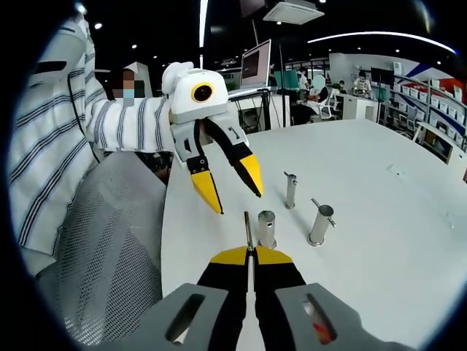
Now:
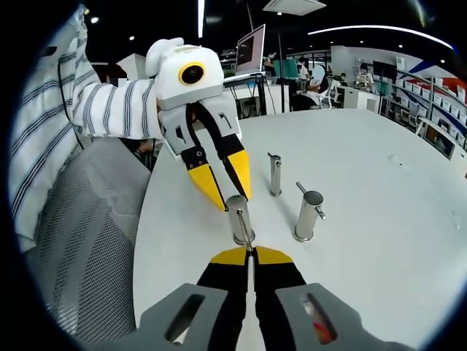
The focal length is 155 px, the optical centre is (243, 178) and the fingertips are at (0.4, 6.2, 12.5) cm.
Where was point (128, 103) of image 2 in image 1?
[141, 119]
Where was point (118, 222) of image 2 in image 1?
[138, 234]
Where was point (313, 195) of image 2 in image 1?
[326, 208]
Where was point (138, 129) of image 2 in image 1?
[152, 143]
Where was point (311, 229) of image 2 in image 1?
[322, 236]
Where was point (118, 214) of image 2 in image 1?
[138, 226]
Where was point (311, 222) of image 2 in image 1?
[323, 230]
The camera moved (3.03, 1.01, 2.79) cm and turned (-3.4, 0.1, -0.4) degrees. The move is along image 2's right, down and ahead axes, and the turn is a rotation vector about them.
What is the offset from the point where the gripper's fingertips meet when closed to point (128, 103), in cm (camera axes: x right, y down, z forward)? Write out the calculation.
Same point in image 1: (141, 119)
Lens distortion: too large to triangulate
Depth by eye ≈ 17.5 cm
Right of the camera ≈ -18.5 cm
Down from the camera ≈ -12.1 cm
From the fingertips = (right, down, depth) - fingertips = (-18.5, -12.1, 17.5) - (0.4, 6.2, 12.5) = (-18.9, -18.3, 5.0) cm
Between the fingers? no
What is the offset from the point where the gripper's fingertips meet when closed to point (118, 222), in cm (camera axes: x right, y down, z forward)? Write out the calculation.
Same point in image 1: (138, 234)
Lens distortion: too large to triangulate
Depth by eye ≈ 20.1 cm
Right of the camera ≈ -22.5 cm
Down from the camera ≈ 7.9 cm
From the fingertips = (right, down, depth) - fingertips = (-22.5, 7.9, 20.1) - (0.4, 6.2, 12.5) = (-22.9, 1.7, 7.6) cm
Between the fingers? no
